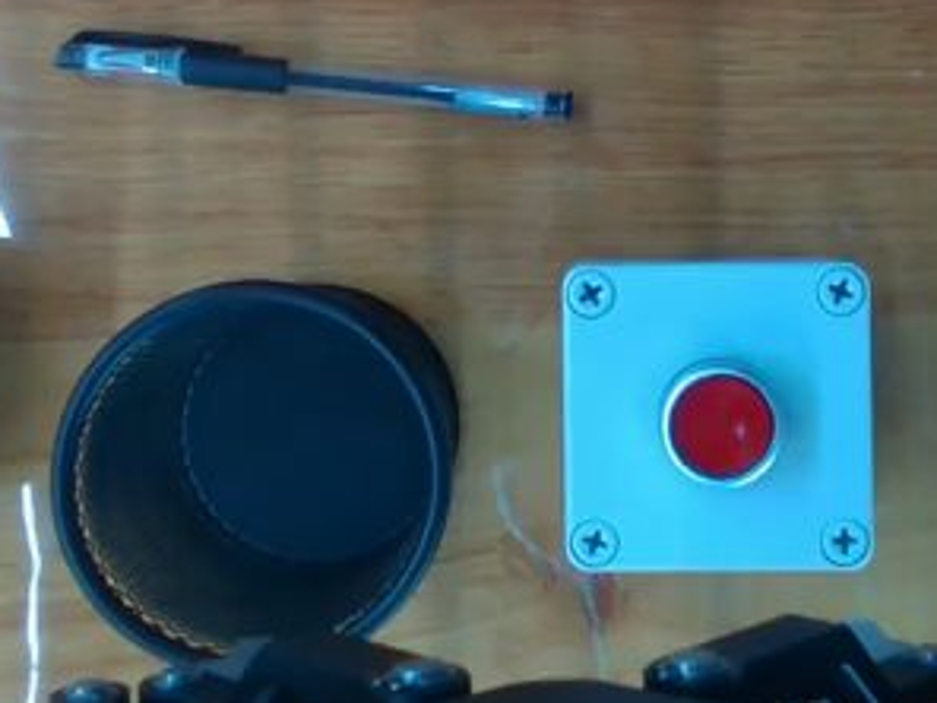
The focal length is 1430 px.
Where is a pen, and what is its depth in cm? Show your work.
Pixel: (106, 55)
Edge pixels: (63, 48), (569, 102)
Apparent span = √((569 − 63)² + (102 − 48)²) = 509 px
Real span ≈ 14.6 cm
Distance from the camera = focal length × real span ÷ apparent span = 1430 × 14.6 ÷ 509 = 41.0 cm
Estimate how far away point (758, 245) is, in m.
0.424
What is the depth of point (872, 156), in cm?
42.5
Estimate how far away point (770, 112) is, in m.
0.424
